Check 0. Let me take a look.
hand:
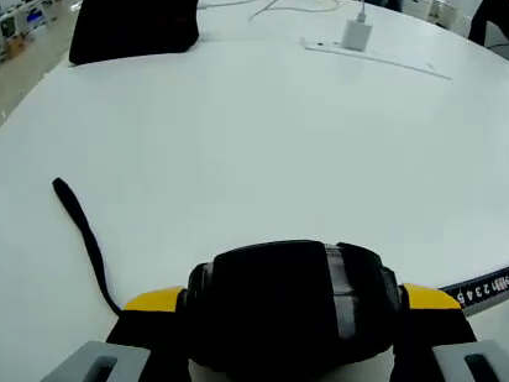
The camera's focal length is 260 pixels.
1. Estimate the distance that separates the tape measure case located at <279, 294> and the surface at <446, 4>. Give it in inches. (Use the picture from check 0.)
244.9 inches
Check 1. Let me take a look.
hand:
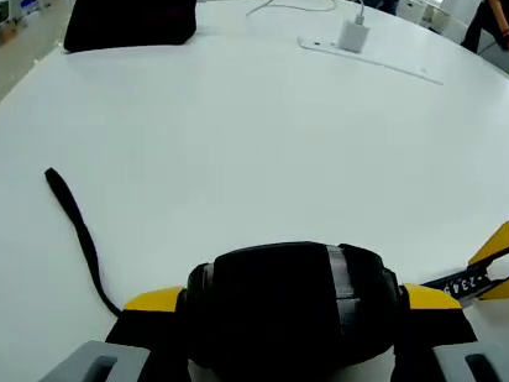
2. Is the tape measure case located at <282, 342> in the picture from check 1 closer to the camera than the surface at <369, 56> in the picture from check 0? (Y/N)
Y
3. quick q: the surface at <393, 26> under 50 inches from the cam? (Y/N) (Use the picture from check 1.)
Y
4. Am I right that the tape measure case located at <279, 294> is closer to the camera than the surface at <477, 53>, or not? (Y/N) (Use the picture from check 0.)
Y
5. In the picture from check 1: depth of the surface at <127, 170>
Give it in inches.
8.0 inches
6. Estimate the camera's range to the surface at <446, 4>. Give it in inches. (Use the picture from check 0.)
125.4 inches
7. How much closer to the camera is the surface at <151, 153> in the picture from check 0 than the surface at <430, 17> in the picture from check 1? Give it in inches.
133.1 inches
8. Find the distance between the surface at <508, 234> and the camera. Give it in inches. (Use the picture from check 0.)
6.7 inches
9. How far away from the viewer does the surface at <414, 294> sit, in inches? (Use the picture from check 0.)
3.4 inches
